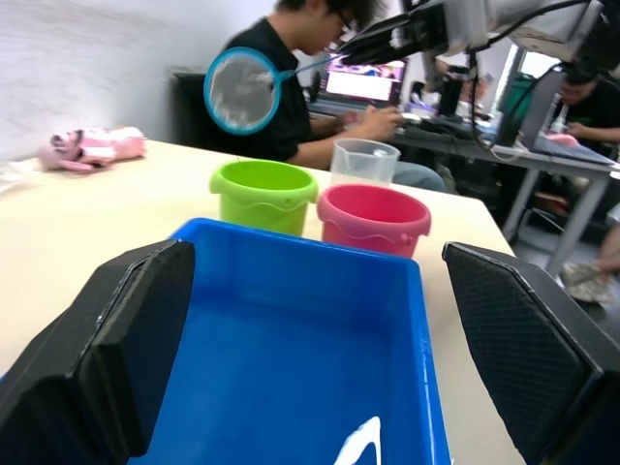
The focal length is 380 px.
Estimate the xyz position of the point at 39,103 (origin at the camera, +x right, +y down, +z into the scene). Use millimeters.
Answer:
(-473, -228, 671)

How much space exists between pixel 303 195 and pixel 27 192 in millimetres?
418

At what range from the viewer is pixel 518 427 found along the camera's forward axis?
0.070 meters

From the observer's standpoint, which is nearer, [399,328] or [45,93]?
[399,328]

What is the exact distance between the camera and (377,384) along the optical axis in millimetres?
275

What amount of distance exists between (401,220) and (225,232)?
7.94 inches

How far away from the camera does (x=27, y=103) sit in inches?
25.56

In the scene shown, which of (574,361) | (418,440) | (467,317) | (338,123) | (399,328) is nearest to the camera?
(574,361)

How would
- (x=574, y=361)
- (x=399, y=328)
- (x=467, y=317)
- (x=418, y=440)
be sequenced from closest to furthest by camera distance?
(x=574, y=361), (x=467, y=317), (x=418, y=440), (x=399, y=328)

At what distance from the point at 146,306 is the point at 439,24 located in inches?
14.96

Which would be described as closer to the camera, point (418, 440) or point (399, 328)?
point (418, 440)

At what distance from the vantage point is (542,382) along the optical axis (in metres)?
0.063

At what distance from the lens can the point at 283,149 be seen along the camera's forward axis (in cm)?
100.5

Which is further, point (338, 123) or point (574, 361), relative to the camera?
point (338, 123)

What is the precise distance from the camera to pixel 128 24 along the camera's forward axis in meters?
0.815

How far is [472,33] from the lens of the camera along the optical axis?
34.0cm

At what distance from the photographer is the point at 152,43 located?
2.924ft

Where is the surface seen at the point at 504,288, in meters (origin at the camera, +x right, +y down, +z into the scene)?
(0.039, 0.011, 0.074)

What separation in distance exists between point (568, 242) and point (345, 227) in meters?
1.361

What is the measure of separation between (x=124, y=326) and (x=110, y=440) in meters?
0.019

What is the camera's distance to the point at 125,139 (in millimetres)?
692

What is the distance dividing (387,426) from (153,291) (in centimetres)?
21.2

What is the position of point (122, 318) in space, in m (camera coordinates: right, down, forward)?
(-0.030, 0.014, 0.061)
